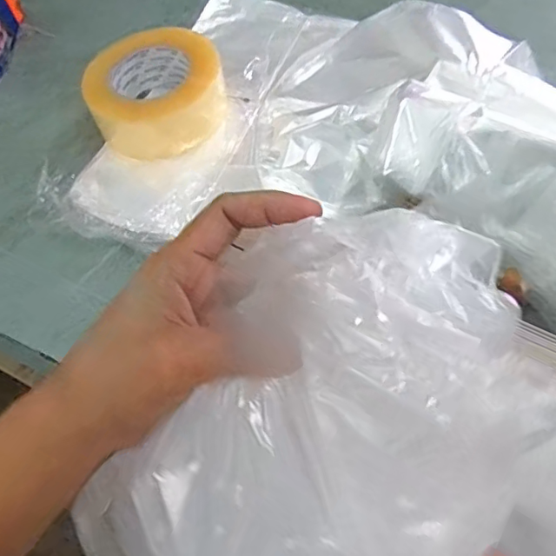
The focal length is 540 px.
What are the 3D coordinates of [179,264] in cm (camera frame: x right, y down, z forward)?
(-4.2, -0.6, 22.8)

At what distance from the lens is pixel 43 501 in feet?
0.85

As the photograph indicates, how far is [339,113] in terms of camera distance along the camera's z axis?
0.45m

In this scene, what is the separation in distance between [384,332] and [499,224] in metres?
0.26

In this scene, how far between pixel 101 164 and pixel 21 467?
13.13 inches

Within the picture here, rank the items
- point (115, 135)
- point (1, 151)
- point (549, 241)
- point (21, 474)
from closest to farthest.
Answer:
point (21, 474), point (549, 241), point (115, 135), point (1, 151)

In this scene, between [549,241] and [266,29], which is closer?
[549,241]

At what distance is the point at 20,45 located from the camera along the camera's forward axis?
2.199 feet

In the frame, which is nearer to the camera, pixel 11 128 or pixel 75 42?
pixel 11 128

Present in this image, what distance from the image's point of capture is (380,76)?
0.49 meters

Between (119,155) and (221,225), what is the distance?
32.5 centimetres

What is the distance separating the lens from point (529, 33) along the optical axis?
2.072 ft

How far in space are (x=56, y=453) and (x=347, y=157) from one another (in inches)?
12.85

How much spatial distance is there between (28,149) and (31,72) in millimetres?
163

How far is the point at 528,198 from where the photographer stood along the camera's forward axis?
37.5 centimetres

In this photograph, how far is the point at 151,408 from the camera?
0.715 ft

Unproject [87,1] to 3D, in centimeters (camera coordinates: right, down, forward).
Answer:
(-27.3, -39.5, 73.9)

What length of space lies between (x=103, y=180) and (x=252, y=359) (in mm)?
343

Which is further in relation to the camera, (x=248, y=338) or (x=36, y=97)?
(x=36, y=97)

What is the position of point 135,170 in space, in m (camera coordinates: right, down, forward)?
(-0.137, -0.103, 0.509)

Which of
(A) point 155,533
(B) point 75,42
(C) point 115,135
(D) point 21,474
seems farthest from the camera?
(B) point 75,42

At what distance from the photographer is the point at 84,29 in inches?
27.70

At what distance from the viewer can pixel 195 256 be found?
0.755 feet
